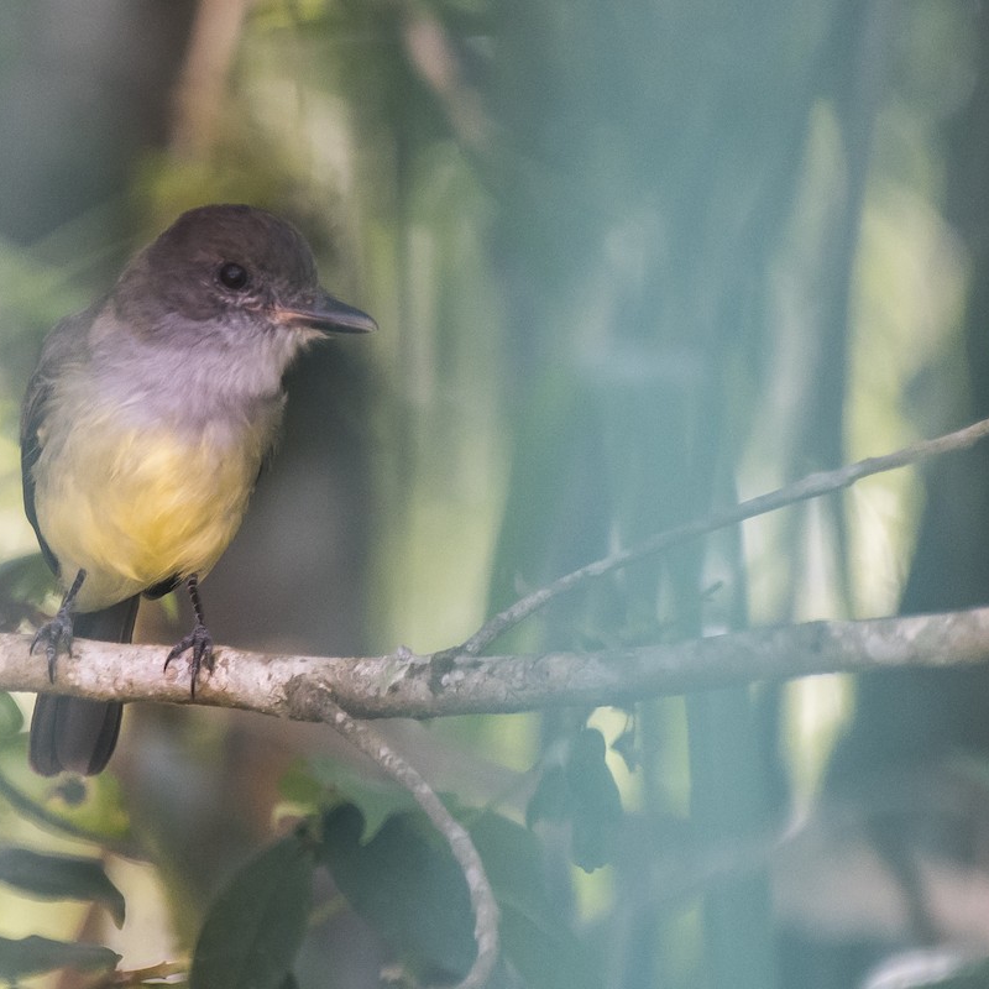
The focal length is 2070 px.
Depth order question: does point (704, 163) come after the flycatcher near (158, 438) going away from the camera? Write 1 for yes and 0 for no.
0
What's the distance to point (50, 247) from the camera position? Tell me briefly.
Point (50, 247) sits 50.5 centimeters from the camera.
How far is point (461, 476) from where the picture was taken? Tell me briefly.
The picture puts point (461, 476) at a depth of 48.9 centimeters.
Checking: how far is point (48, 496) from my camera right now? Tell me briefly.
Point (48, 496) is at a depth of 48.8 centimeters.
